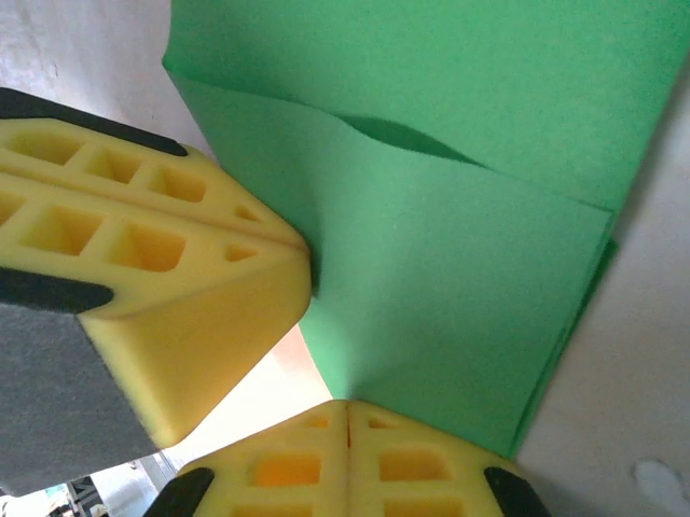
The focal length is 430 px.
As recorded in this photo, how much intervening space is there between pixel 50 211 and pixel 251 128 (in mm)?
38

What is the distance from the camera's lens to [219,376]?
0.074m

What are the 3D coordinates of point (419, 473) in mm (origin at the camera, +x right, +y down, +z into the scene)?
(13, 36, 72)

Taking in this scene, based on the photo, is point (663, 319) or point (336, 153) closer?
point (663, 319)

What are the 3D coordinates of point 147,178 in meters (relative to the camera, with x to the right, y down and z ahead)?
(-0.037, -0.016, 0.080)

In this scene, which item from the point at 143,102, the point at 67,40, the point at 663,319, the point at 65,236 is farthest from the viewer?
the point at 67,40

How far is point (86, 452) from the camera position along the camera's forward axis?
2.86 inches

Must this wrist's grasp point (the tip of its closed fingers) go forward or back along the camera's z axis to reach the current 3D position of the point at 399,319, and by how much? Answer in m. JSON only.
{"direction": "back", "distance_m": 0.021}

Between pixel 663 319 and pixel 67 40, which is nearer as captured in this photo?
pixel 663 319

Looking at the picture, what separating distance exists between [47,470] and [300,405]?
0.056m

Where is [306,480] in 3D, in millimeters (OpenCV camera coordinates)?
(-7, 37, 72)

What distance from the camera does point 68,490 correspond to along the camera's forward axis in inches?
117.12

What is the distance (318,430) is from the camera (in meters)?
0.076

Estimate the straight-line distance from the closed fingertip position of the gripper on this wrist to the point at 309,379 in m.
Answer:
0.016

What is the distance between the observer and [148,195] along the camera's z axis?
0.248ft

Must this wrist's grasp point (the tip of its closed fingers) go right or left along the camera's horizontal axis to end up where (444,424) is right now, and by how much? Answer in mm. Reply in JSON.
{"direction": "right", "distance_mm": 17}

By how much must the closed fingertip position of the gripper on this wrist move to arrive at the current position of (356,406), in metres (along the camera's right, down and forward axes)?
(0.002, -0.006, -0.008)

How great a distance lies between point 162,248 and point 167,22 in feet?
0.211

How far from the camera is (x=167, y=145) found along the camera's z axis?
0.090m

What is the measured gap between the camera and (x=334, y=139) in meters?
0.071

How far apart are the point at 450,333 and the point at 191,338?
0.131 feet

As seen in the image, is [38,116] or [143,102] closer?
[38,116]

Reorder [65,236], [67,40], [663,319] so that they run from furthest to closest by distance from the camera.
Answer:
[67,40] → [65,236] → [663,319]

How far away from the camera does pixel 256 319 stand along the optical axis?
0.247 feet

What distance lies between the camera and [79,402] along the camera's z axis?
0.064 meters

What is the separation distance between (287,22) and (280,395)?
0.091 m
